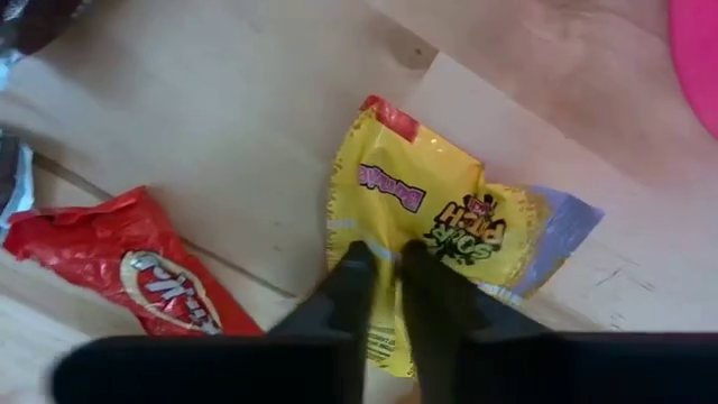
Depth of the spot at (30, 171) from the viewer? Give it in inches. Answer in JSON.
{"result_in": 3.8}
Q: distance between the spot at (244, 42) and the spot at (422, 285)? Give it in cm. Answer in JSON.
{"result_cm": 7.5}
